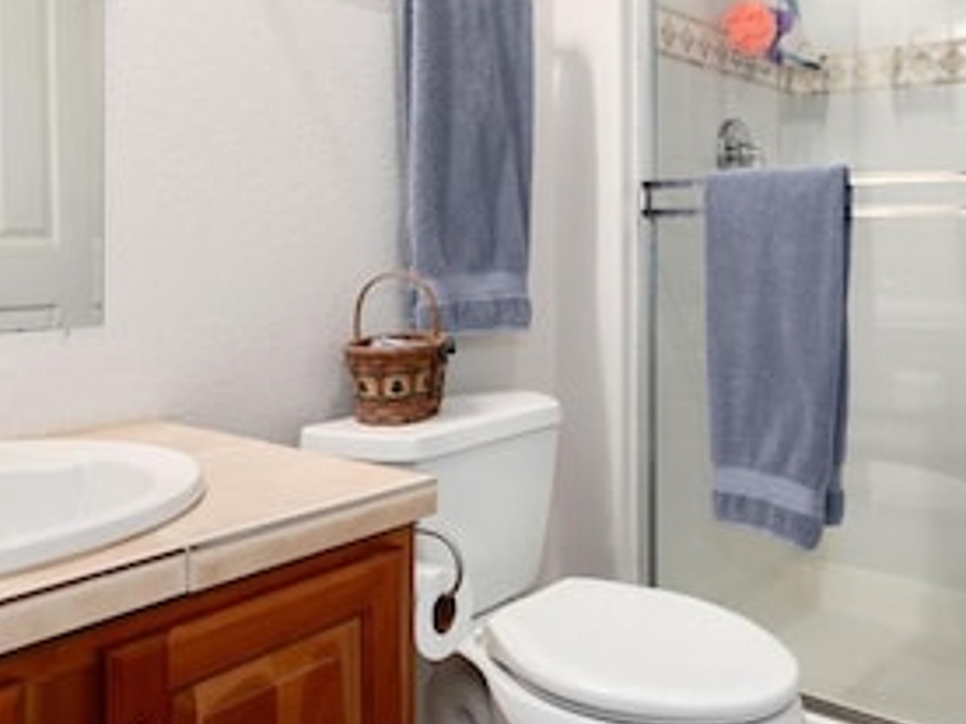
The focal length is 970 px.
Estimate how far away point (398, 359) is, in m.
1.48
